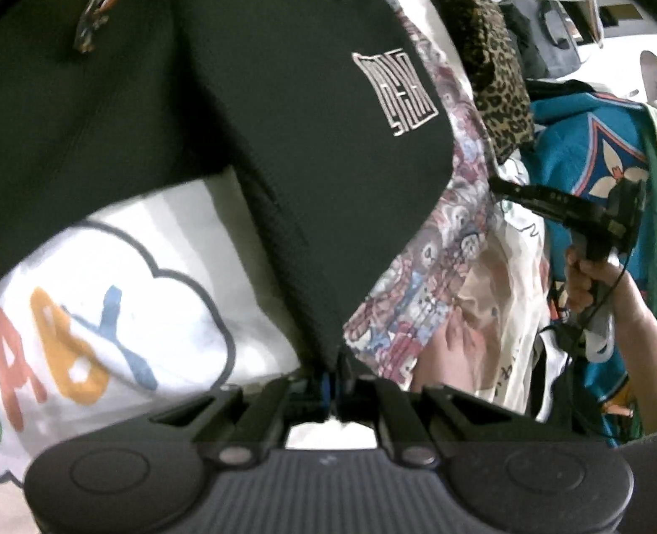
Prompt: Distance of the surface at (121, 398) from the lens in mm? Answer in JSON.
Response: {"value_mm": 90}

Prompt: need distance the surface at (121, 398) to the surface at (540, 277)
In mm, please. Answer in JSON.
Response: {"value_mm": 534}

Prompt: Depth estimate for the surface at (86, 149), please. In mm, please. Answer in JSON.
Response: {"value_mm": 85}

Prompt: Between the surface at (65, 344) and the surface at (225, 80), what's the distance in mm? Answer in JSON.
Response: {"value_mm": 123}

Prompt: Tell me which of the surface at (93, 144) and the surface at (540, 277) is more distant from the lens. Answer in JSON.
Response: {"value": "surface at (540, 277)"}

